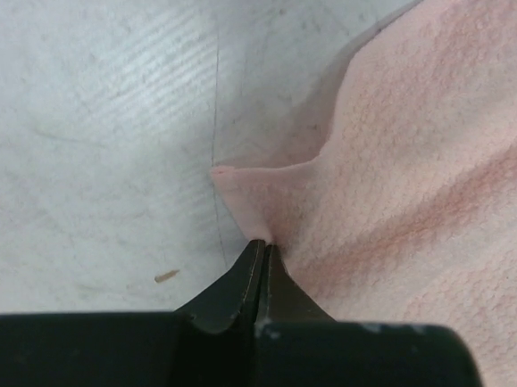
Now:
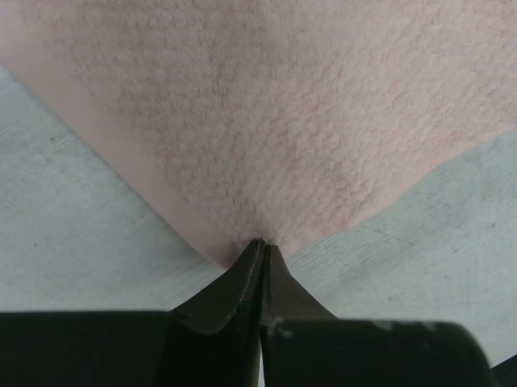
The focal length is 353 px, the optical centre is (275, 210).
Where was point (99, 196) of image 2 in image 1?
hidden
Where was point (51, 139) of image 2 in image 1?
[127, 286]
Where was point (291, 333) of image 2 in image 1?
on the gripper
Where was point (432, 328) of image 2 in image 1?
on the gripper
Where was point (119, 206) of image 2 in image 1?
hidden
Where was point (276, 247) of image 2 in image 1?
on the gripper
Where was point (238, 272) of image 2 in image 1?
on the gripper
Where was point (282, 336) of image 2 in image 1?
on the gripper
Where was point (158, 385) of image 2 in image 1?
on the gripper
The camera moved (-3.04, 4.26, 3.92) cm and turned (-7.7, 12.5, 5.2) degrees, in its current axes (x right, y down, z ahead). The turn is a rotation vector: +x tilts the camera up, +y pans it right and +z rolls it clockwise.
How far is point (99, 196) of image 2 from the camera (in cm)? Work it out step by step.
Match in image 1: hidden, so can't triangulate
Estimated depth: about 11.8 cm
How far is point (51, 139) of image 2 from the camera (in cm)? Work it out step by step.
Match in image 1: (127, 286)
Lens distortion: small
Corrected for the turn = (127, 286) rotated by (7.7, -12.5, -5.2) degrees = (37, 262)
Parallax in y = 262 - 139 = 123 px
Pixels from centre = 262 - 210 = 52 px
Depth = (focal length * move down - pixels from centre * move ahead) / parallax = (353 * 4.26 - 52 * 3.92) / 123 = (1503.78 - 203.84) / 123 = 1299.94 / 123 = 10.6 cm
